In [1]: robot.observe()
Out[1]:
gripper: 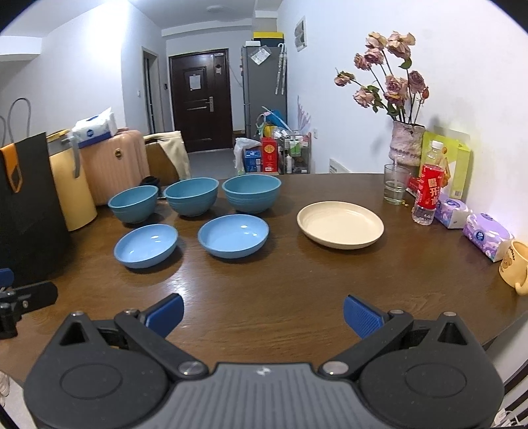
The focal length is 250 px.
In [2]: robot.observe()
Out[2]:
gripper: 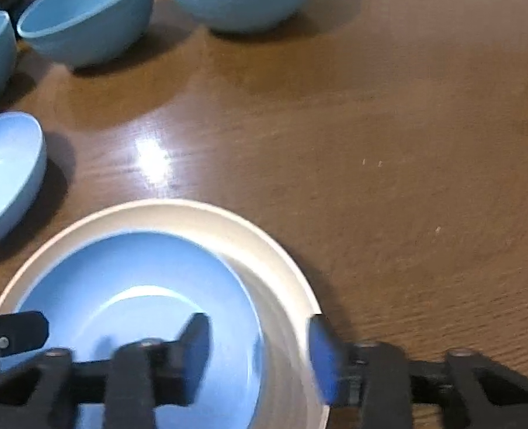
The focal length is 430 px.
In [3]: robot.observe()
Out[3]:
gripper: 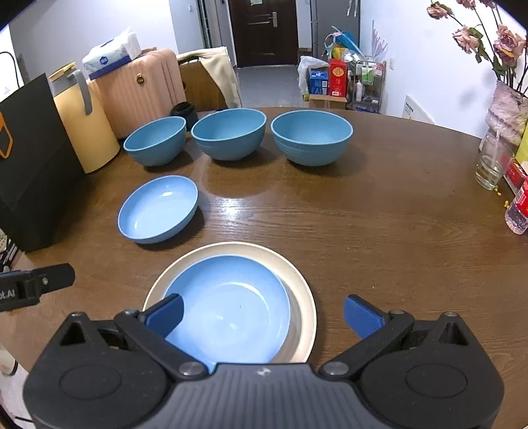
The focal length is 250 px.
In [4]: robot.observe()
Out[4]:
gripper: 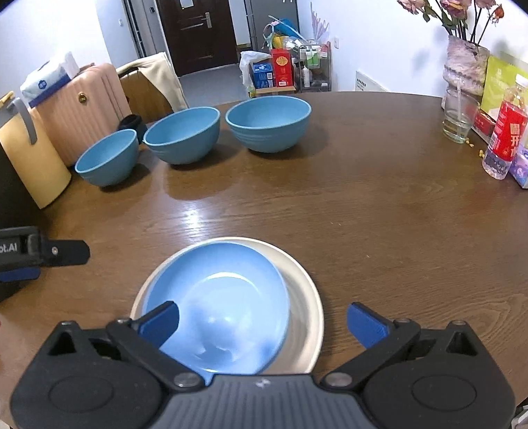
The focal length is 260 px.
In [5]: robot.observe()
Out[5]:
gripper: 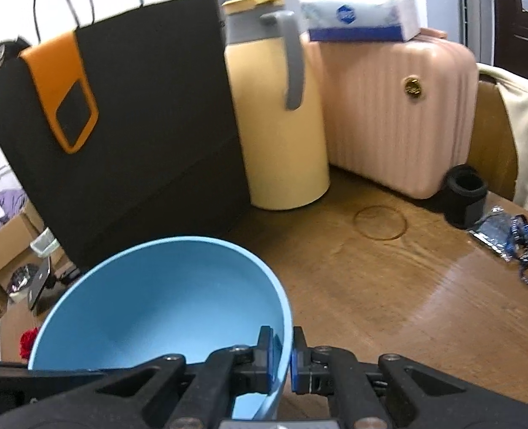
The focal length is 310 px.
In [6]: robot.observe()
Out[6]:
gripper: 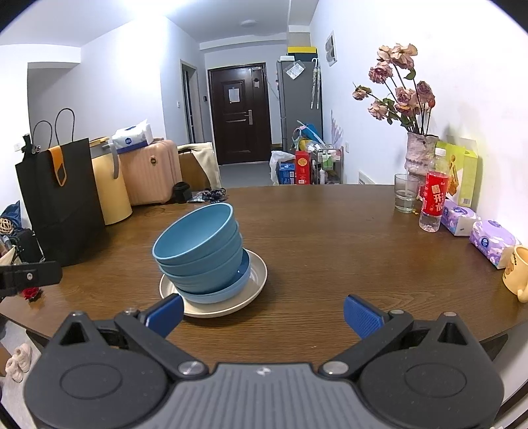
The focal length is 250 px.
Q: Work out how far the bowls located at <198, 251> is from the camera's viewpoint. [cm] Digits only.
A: 33.0
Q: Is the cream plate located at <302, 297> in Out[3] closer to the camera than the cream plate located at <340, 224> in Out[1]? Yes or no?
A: Yes.
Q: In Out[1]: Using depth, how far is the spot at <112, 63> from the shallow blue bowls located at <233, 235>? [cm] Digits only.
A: 305.4
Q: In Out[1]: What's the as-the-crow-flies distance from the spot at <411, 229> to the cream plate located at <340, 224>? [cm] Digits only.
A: 20.3
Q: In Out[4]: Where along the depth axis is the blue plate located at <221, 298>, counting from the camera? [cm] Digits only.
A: 26.7
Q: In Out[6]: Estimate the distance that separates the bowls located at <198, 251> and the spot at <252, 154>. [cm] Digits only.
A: 520.5
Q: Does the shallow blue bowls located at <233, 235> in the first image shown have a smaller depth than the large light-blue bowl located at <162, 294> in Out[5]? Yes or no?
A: No.
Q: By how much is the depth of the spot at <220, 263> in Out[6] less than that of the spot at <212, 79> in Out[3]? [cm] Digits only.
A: 40.9
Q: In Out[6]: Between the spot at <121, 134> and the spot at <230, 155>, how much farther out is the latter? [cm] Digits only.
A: 445.2
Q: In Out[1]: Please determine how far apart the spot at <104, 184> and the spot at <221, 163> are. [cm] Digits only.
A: 346.0
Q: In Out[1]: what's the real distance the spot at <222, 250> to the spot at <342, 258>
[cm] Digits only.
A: 23.7
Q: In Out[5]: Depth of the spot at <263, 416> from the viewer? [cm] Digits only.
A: 9.4
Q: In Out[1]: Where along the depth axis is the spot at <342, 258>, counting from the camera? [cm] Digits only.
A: 47.4
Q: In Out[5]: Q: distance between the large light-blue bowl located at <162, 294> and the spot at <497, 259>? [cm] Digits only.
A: 40.3
